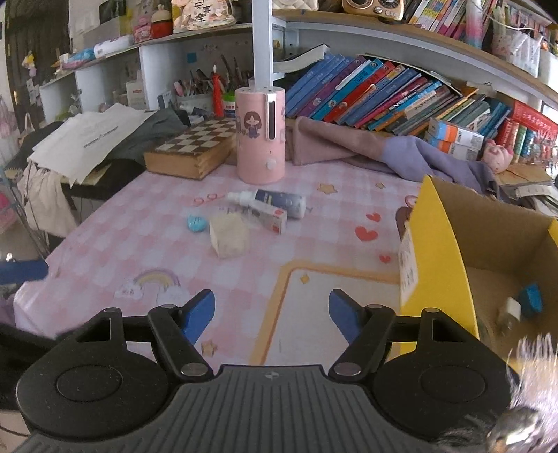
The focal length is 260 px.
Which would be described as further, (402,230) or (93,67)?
(93,67)

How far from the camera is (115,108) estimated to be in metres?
0.648

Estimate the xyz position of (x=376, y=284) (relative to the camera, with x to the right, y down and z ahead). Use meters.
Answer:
(0.123, 0.061, 0.280)

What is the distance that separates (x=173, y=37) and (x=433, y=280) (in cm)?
79.8

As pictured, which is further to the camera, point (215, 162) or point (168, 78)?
point (168, 78)

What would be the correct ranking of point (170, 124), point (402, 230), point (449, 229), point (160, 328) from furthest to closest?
point (170, 124)
point (402, 230)
point (449, 229)
point (160, 328)

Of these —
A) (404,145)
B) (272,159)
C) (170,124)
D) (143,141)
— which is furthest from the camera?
(170,124)

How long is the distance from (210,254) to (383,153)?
1.242 feet

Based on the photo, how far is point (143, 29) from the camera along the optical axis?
548 mm

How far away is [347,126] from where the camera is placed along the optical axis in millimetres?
616

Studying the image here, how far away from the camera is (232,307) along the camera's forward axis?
0.259m

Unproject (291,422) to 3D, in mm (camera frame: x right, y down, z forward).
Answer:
(4, 36, 40)

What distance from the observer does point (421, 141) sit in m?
0.477

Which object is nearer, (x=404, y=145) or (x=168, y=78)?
(x=404, y=145)

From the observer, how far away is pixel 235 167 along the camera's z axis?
0.506 metres

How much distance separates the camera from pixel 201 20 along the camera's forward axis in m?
0.443

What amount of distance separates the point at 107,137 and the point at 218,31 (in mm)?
434

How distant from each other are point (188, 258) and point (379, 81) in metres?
0.575

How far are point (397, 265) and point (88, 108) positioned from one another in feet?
3.895

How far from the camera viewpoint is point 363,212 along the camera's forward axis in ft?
1.274

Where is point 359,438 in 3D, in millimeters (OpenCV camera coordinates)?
(17, 38, 35)

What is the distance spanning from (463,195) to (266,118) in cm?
29.4

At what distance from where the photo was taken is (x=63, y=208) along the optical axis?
0.526 m
